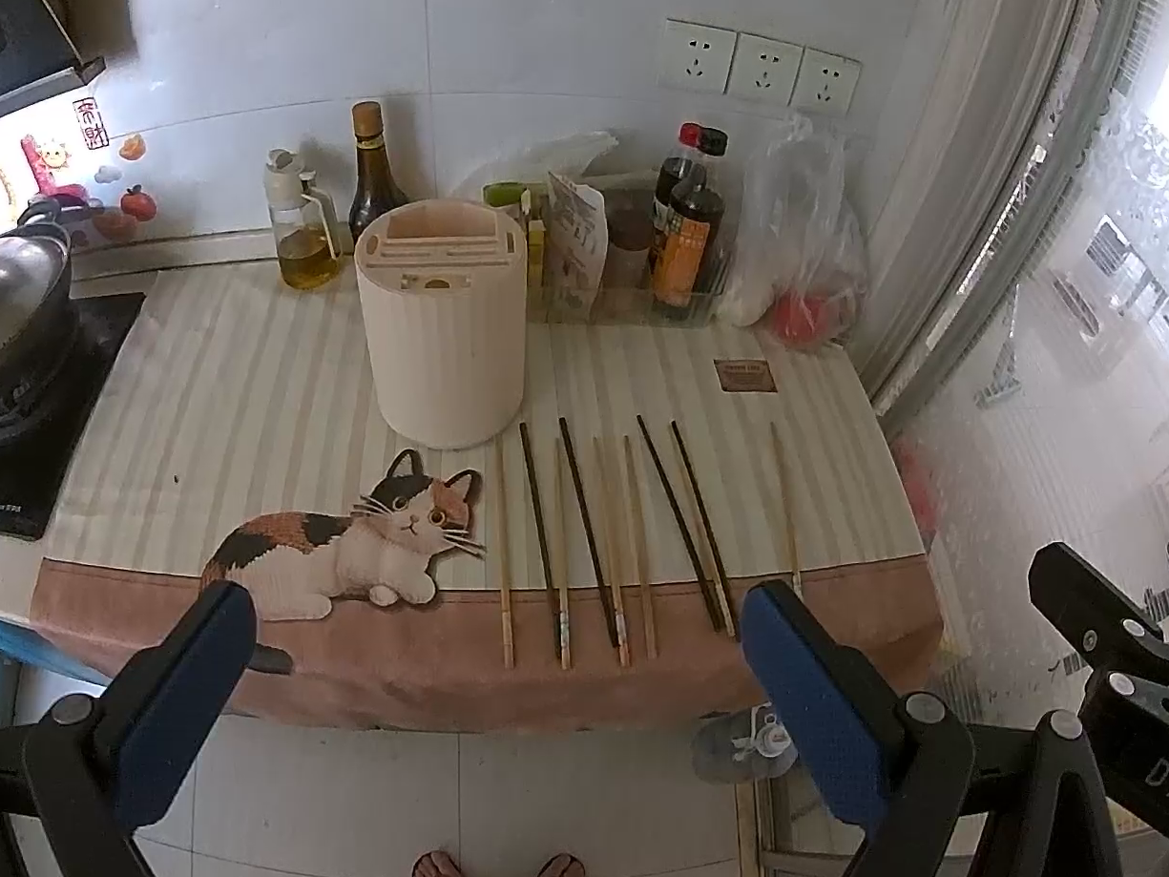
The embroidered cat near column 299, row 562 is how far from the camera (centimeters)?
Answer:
51.1cm
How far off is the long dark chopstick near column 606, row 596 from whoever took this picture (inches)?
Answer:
19.5in
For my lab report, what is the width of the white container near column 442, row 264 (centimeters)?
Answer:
13.8cm
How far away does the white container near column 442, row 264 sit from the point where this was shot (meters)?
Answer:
0.462m
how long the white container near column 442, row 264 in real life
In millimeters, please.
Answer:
239mm
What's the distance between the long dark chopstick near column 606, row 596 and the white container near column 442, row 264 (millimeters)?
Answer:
319mm
